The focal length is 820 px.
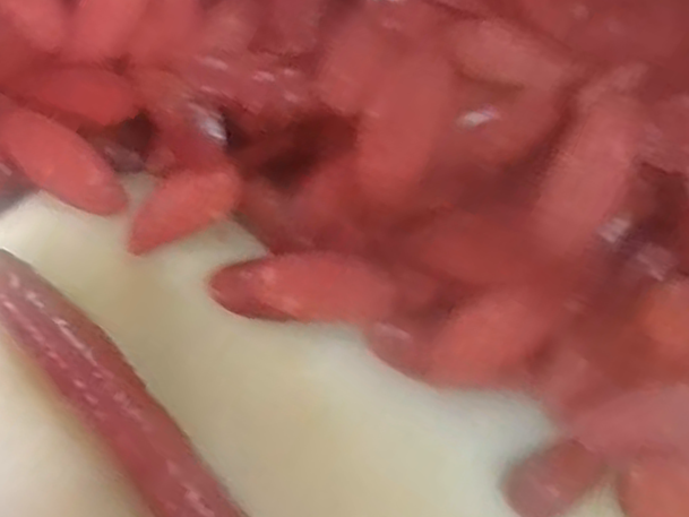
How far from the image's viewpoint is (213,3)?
45.1 centimetres

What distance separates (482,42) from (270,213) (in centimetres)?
14.3

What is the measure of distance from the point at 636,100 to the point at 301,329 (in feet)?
0.67

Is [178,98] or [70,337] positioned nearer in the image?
[70,337]

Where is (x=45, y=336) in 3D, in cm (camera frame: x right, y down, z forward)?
(-14.8, 4.0, 39.1)

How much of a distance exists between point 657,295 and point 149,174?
0.909 feet

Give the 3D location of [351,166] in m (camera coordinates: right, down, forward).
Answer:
(0.002, -0.050, 0.448)

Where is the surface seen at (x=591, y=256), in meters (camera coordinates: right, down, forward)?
(0.122, -0.002, 0.453)

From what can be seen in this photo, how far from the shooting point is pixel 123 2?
44.7cm

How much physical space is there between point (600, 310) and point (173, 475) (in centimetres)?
23.5

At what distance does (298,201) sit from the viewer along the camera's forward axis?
46.2cm

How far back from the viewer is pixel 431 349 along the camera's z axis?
450 millimetres

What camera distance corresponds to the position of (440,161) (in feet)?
1.47

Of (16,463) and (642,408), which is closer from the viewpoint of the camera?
(16,463)

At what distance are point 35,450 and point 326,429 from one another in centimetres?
14.7

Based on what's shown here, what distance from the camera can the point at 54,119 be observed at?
456 millimetres

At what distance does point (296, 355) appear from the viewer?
0.44 metres

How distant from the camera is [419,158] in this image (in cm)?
44.7

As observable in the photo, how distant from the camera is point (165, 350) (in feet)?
1.43

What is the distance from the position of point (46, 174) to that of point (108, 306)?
3.42 inches

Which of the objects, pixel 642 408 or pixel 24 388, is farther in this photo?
pixel 642 408
